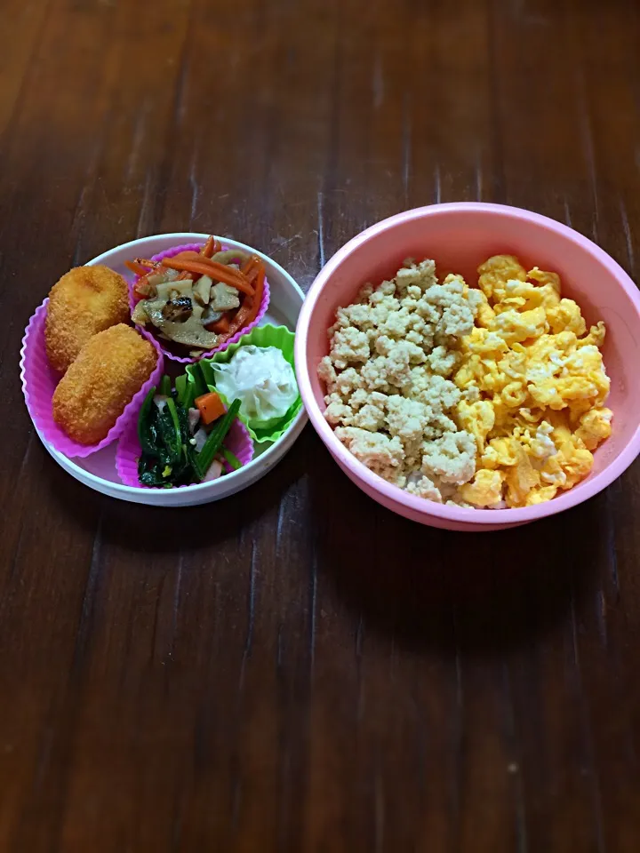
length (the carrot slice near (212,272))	3.8 cm
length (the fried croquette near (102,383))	4.8 cm
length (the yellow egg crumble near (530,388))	9.2 cm
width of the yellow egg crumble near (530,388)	5.5 cm
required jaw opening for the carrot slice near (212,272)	0.6 cm
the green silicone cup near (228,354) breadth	4.3 cm
